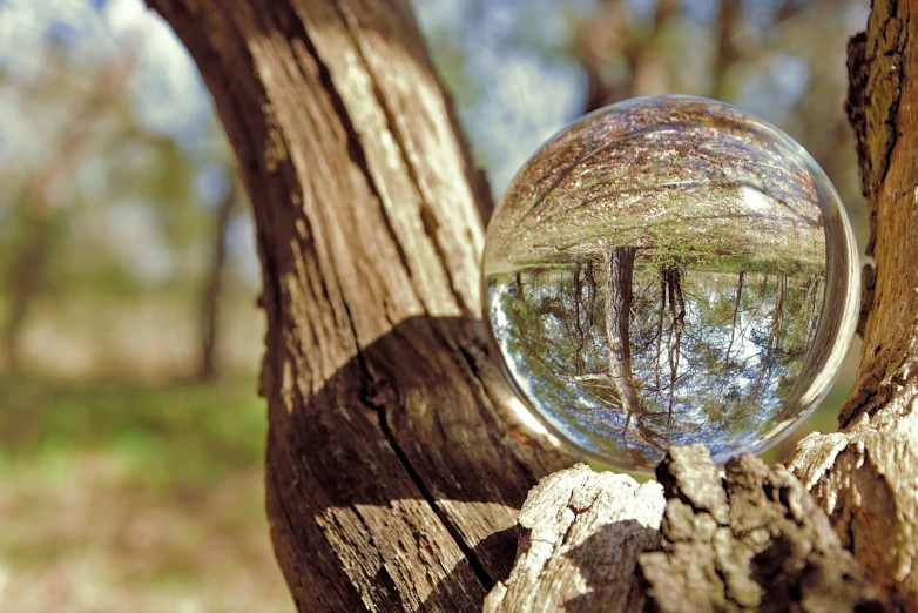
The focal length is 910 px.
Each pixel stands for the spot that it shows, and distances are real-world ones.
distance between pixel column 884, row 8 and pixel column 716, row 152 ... 6.1 cm
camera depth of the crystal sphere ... 18.9 cm
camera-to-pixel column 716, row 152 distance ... 19.6 cm
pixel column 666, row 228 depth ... 19.0 cm
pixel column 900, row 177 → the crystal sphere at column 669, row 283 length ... 6.5 cm
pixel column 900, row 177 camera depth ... 20.7 cm
